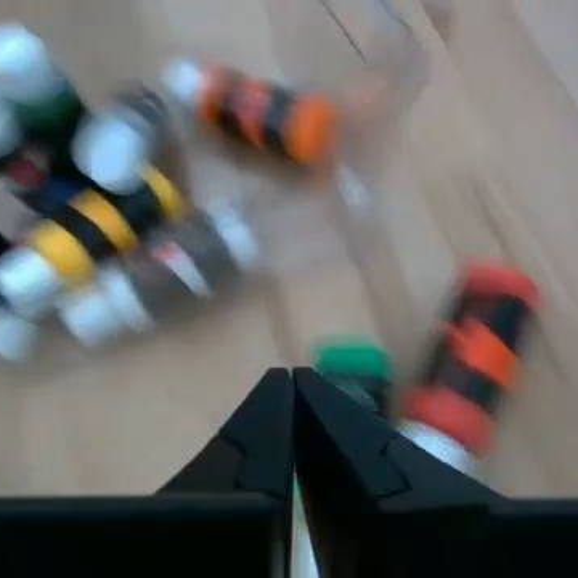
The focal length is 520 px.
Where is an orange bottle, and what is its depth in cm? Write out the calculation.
Pixel: (281, 119)
Endpoints: (237, 139), (258, 78)
Apparent size = sqrt((258 - 237)**2 + (139 - 78)**2) = 65 px
Physical size ~ 3.4 cm
Depth = focal length * physical size / apparent size = 520 * 3.4 / 65 = 27.2 cm
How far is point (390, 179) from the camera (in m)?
0.287
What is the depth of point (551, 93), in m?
0.288
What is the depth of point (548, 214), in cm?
25.9
